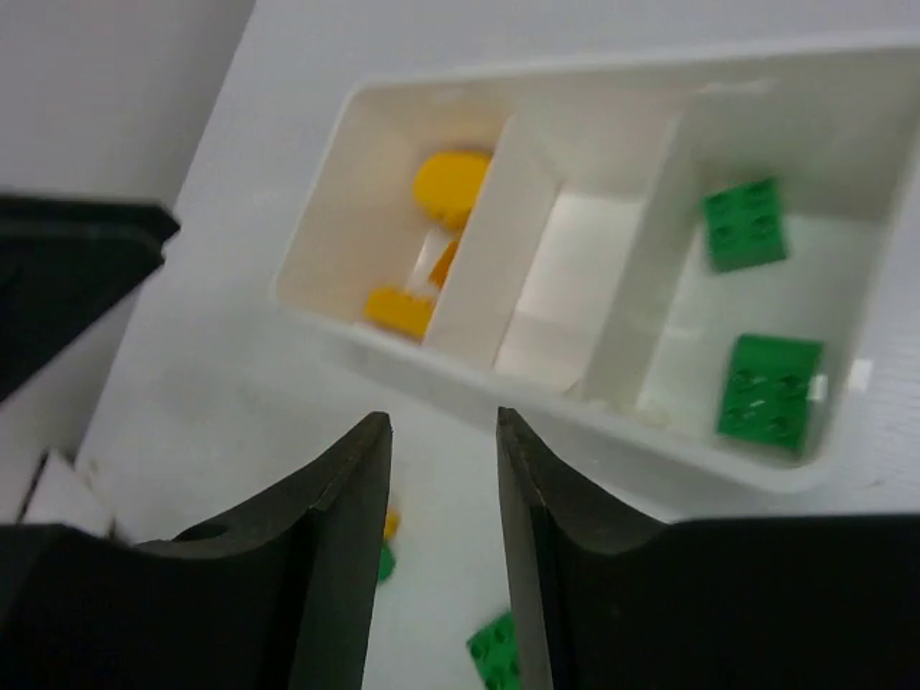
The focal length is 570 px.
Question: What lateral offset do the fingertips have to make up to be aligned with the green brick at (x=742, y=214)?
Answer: right: 129 mm

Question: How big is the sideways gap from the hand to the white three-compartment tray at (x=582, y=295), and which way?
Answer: right: 70 mm

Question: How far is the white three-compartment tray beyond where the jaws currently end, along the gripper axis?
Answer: 135 mm

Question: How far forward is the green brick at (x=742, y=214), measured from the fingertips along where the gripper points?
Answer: 124 mm

